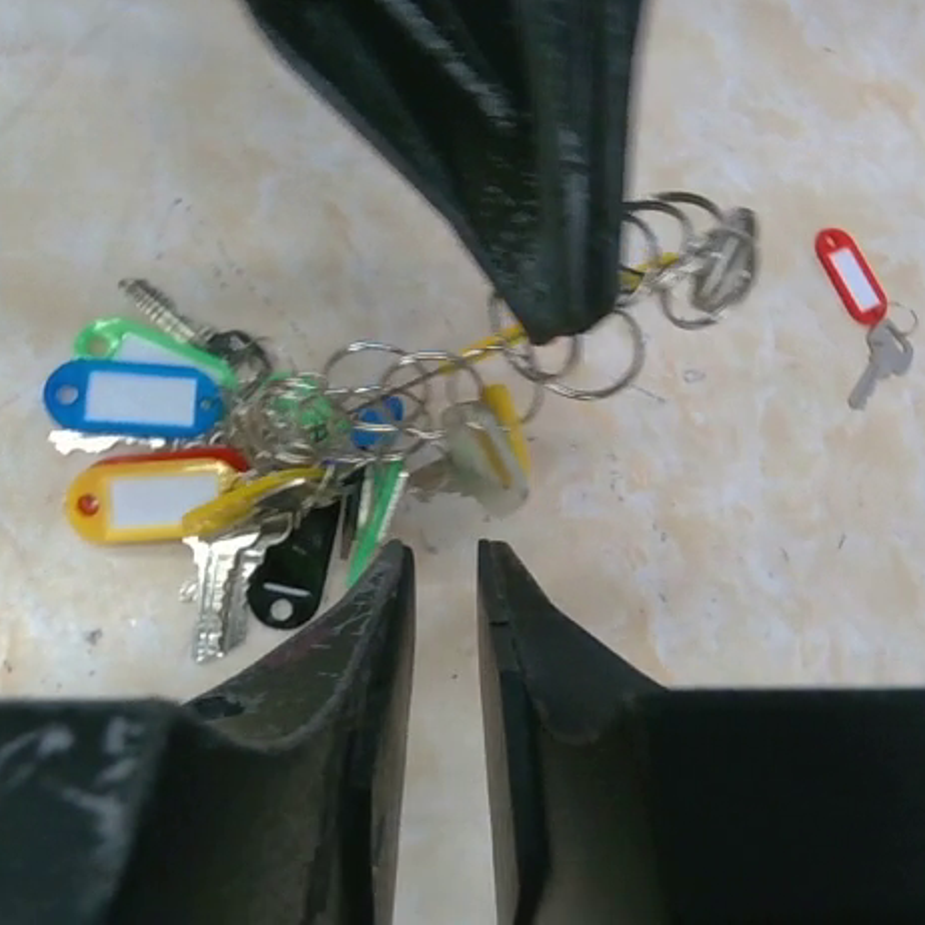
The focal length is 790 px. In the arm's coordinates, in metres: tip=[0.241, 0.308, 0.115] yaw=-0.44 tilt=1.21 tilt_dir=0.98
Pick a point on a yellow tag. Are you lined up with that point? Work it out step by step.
Yellow tag: at (227, 509)
Spot straight below the gripper: (333, 611)
Error right in the image ≈ -0.035 m
Error up in the image ≈ 0.025 m
Image right, in the arm's axes = (cos(yaw), sin(yaw)) = (cos(-0.44), sin(-0.44)) = (0.905, -0.426)
Image up, in the arm's axes = (-sin(yaw), cos(yaw)) = (0.426, 0.905)
Move = error right * image right + error up * image up = -0.035 * (0.905, -0.426) + 0.025 * (0.426, 0.905) = (-0.021, 0.038) m
New position = tip + move = (0.241, 0.308) + (-0.021, 0.038) = (0.220, 0.346) m
Length of the move = sqrt((-0.021)^2 + 0.038^2) = 0.043 m
Lined up (within 0.02 m)? 0.043 >= 0.02, so no
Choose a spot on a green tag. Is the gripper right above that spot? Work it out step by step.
Green tag: at (117, 339)
Spot straight below the gripper: (333, 611)
Error right in the image ≈ -0.071 m
Error up in the image ≈ 0.077 m
Image right, in the arm's axes = (cos(yaw), sin(yaw)) = (cos(-0.44), sin(-0.44)) = (0.905, -0.426)
Image up, in the arm's axes = (-sin(yaw), cos(yaw)) = (0.426, 0.905)
Move = error right * image right + error up * image up = -0.071 * (0.905, -0.426) + 0.077 * (0.426, 0.905) = (-0.031, 0.100) m
New position = tip + move = (0.241, 0.308) + (-0.031, 0.100) = (0.210, 0.408) m
Length of the move = sqrt((-0.031)^2 + 0.100^2) = 0.105 m
Lined up (within 0.02 m)? 0.105 >= 0.02, so no
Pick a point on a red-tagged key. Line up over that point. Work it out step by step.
Red-tagged key: at (855, 283)
Spot straight below the gripper: (333, 611)
Error right in the image ≈ 0.226 m
Error up in the image ≈ 0.153 m
Image right, in the arm's axes = (cos(yaw), sin(yaw)) = (cos(-0.44), sin(-0.44)) = (0.905, -0.426)
Image up, in the arm's axes = (-sin(yaw), cos(yaw)) = (0.426, 0.905)
Move = error right * image right + error up * image up = 0.226 * (0.905, -0.426) + 0.153 * (0.426, 0.905) = (0.270, 0.042) m
New position = tip + move = (0.241, 0.308) + (0.270, 0.042) = (0.511, 0.350) m
Length of the move = sqrt(0.270^2 + 0.042^2) = 0.273 m
Lined up before the move (within 0.02 m)? 0.273 >= 0.02, so no
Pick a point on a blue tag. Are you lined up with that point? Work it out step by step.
Blue tag: at (95, 395)
Spot straight below the gripper: (333, 611)
Error right in the image ≈ -0.074 m
Error up in the image ≈ 0.057 m
Image right, in the arm's axes = (cos(yaw), sin(yaw)) = (cos(-0.44), sin(-0.44)) = (0.905, -0.426)
Image up, in the arm's axes = (-sin(yaw), cos(yaw)) = (0.426, 0.905)
Move = error right * image right + error up * image up = -0.074 * (0.905, -0.426) + 0.057 * (0.426, 0.905) = (-0.043, 0.083) m
New position = tip + move = (0.241, 0.308) + (-0.043, 0.083) = (0.198, 0.391) m
Length of the move = sqrt((-0.043)^2 + 0.083^2) = 0.093 m
Lined up (within 0.02 m)? 0.093 >= 0.02, so no
